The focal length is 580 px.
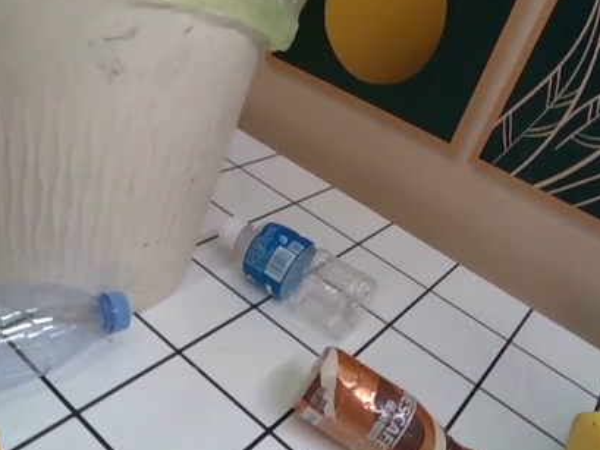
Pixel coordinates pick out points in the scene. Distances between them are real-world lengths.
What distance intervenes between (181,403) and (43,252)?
6.02 inches

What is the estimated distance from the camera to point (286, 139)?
91.6 centimetres

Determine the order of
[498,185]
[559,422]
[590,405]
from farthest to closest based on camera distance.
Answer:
[498,185]
[590,405]
[559,422]

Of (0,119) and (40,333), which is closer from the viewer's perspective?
(0,119)

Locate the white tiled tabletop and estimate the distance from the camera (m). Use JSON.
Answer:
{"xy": [203, 418], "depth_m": 0.427}

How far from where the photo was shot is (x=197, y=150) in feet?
1.389

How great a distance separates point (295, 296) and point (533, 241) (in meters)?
0.356

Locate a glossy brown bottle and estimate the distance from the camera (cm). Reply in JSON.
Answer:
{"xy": [393, 419], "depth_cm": 41.3}

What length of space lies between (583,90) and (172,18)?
1.706ft

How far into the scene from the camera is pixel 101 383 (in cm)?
42.5

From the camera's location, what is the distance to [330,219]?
2.421 ft

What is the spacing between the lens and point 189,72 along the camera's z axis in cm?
37.0

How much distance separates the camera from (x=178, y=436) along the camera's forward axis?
1.338 feet

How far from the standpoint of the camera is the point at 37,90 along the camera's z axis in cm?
34.6

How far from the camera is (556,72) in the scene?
2.241 ft

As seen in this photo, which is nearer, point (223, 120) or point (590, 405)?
point (223, 120)

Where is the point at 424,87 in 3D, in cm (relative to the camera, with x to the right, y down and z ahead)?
(16.4, -18.2, 77.5)

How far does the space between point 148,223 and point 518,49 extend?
1.644ft

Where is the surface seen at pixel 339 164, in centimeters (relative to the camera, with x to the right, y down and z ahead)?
(5.9, -9.0, 87.7)

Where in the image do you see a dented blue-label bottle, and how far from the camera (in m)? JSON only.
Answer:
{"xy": [291, 267], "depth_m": 0.536}
